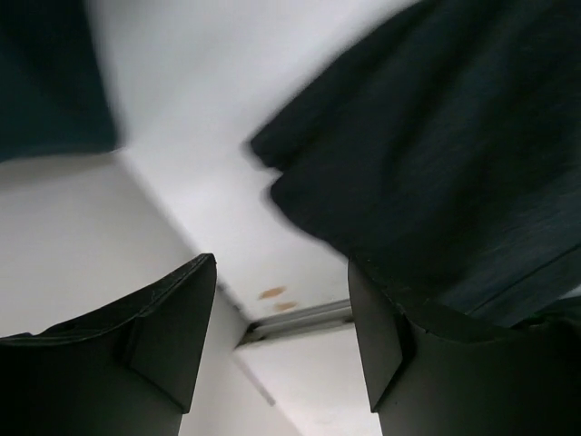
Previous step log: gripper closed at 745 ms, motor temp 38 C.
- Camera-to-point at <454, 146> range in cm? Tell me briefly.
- About 19.3 cm from the camera.
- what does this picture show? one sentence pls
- It shows a gripper's two black fingers in front of a pale surface with dark cloth on the right and another dark piece at the top left, all fairly blurred.
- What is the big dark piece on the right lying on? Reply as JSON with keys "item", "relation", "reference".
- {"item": "dark fabric", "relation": "on", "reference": "white surface"}
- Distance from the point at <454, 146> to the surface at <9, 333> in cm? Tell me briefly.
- Just about 31.2 cm.
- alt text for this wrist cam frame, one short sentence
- Blurry view past two black gripper fingers of dark fabric on a white surface.
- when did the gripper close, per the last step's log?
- At 745 ms
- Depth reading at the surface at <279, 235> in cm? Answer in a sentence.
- The depth is 29.4 cm.
